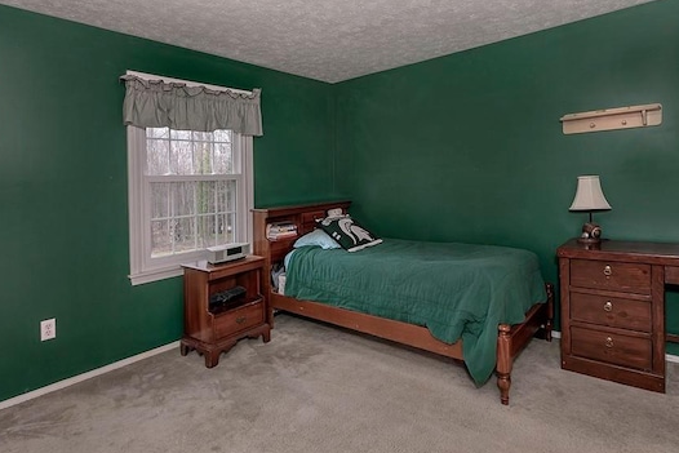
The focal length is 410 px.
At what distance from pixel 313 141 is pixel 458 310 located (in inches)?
104

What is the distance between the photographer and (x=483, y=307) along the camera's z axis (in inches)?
96.4

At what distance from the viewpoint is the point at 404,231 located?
424cm

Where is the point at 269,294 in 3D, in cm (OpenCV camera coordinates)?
(-60, 58, 350)

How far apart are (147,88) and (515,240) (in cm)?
314

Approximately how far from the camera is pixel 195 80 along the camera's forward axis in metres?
3.37

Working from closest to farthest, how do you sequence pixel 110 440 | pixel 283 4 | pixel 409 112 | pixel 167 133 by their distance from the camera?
1. pixel 110 440
2. pixel 283 4
3. pixel 167 133
4. pixel 409 112

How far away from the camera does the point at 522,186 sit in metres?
3.44

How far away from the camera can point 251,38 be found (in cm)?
310

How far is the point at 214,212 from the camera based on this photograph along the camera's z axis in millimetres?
3606

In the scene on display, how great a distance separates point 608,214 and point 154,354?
3558mm

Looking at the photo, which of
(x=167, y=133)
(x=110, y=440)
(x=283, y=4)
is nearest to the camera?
(x=110, y=440)

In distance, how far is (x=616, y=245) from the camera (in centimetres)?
274

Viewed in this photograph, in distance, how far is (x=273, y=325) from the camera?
372 cm

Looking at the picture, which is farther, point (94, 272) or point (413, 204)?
point (413, 204)

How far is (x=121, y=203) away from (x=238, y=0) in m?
1.62

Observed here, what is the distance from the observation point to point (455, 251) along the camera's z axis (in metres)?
3.36

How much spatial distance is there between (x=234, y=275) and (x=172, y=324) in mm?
611

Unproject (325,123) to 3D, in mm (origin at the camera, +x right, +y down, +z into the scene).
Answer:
(-153, -1167, 4626)

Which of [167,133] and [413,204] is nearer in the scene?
[167,133]

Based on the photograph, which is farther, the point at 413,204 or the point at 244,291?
the point at 413,204

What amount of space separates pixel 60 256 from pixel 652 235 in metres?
4.02

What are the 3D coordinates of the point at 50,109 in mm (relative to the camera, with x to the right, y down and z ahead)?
(-1837, -749, 2609)
